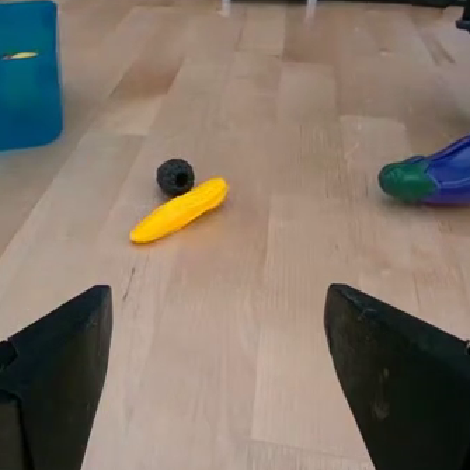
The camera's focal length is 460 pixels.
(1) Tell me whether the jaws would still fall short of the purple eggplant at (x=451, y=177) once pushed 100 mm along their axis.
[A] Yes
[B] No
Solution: A
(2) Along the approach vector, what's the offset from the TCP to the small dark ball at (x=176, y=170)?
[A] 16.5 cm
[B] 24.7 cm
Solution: A
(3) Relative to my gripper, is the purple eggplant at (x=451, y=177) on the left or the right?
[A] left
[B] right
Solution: B
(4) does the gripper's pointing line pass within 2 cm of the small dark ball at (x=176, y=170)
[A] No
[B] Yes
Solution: B
